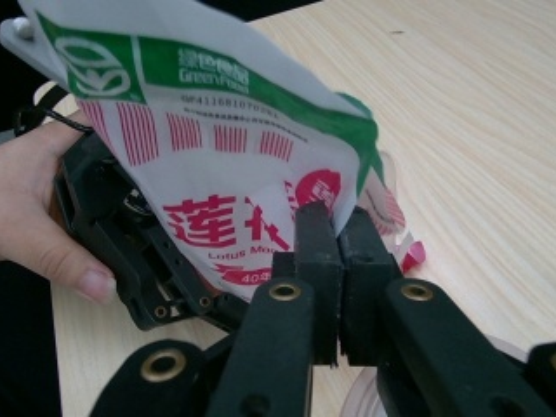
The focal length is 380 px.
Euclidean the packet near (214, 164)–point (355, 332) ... 57 mm
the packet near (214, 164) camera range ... 105 mm
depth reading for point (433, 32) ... 404 mm
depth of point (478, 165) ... 287 mm
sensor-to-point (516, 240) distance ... 245 mm
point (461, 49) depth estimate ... 381 mm
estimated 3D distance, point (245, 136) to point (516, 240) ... 228 mm
